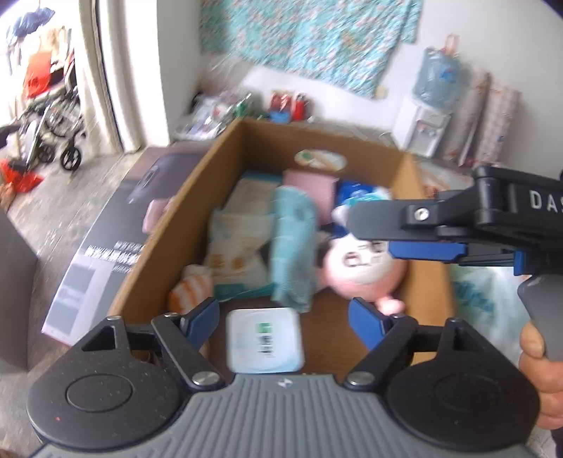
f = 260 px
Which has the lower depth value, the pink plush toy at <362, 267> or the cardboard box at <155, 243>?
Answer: The cardboard box.
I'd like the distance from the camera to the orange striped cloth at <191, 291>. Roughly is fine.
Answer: Approximately 0.25 m.
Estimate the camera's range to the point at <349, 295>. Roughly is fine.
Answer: Approximately 0.29 m.
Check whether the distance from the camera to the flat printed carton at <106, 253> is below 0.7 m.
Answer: Yes.
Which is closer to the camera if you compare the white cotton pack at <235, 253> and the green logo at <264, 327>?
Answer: The green logo.
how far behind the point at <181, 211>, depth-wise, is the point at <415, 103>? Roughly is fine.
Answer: Approximately 1.10 m.
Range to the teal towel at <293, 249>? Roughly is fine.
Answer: Approximately 0.30 m.
